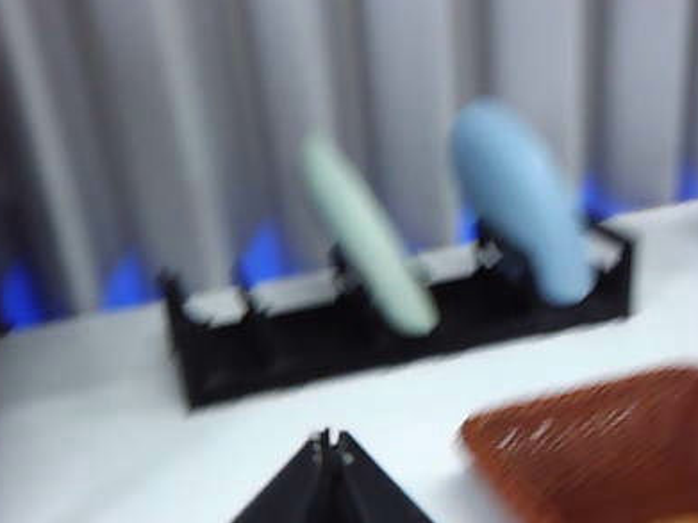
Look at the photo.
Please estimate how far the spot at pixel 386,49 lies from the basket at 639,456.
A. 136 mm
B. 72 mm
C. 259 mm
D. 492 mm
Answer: D
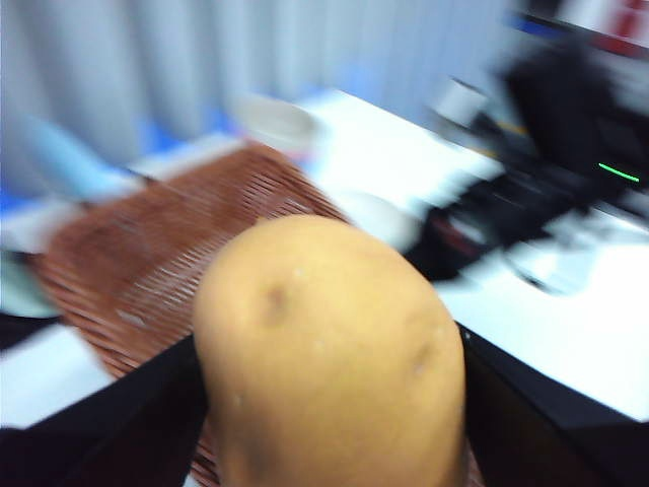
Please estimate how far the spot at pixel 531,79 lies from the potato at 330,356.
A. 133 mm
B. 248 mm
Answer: B
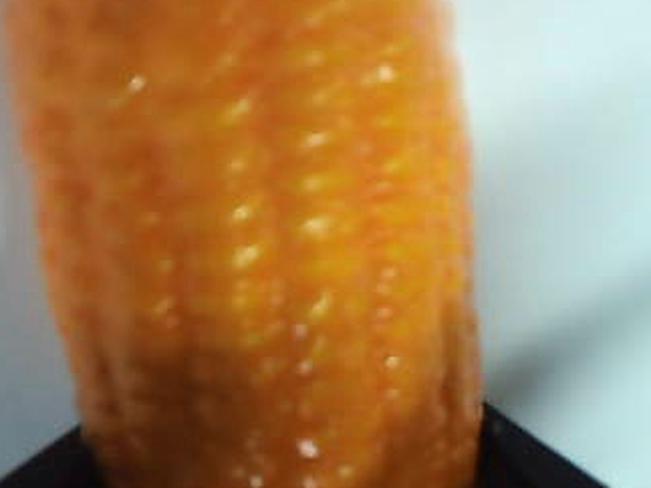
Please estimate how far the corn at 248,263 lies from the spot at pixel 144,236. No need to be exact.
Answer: 11 mm
